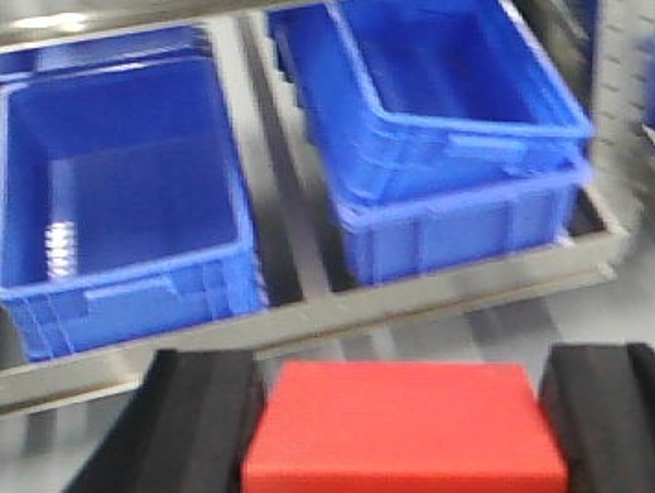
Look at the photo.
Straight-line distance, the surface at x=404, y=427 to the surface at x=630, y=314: 1.479 m.
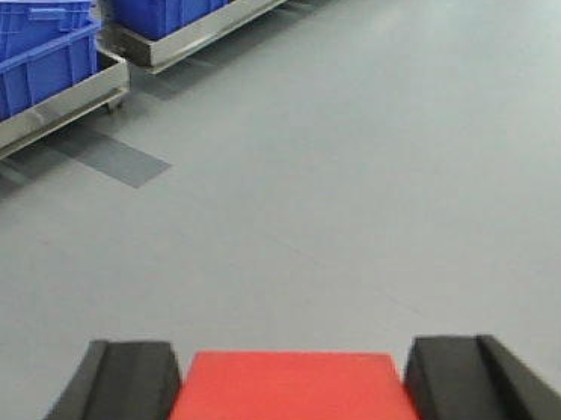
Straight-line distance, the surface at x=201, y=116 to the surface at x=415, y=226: 0.795 m.
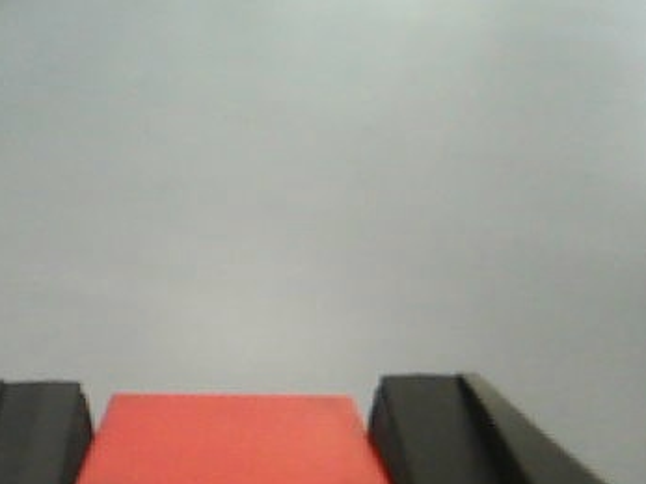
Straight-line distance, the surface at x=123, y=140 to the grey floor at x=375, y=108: 0.586 m.
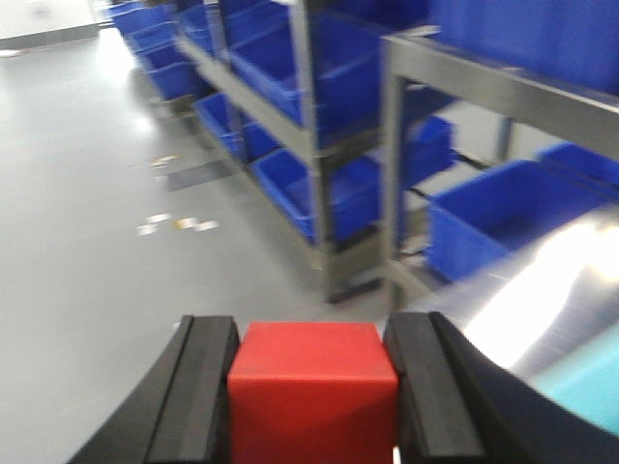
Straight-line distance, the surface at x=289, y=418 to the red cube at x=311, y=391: 0.007 m.
